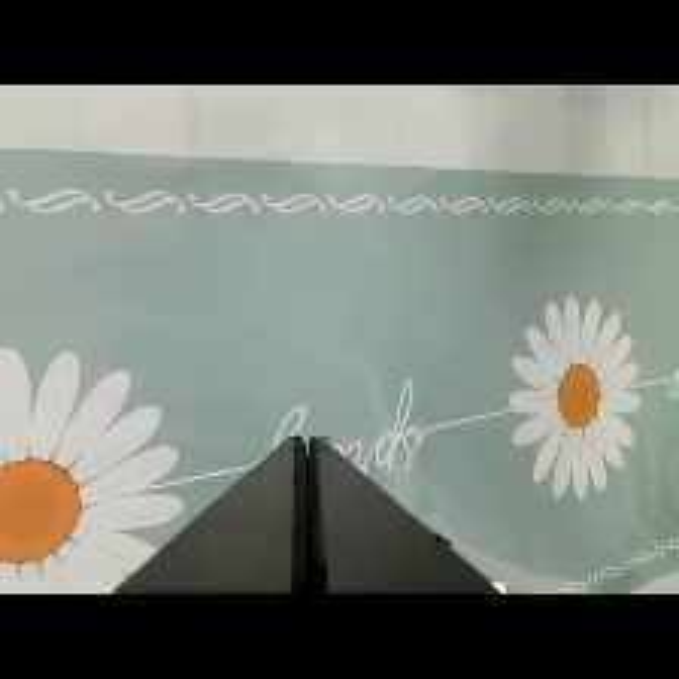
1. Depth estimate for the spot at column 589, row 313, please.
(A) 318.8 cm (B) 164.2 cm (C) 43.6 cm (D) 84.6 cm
C
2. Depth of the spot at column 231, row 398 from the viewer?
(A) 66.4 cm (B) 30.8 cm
B
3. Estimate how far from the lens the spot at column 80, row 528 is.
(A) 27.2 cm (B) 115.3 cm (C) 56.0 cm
A
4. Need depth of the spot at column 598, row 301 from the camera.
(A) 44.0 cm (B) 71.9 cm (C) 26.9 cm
A
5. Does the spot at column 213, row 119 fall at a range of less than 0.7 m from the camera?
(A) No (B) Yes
B
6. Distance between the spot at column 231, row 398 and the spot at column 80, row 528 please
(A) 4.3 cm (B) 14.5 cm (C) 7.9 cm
C
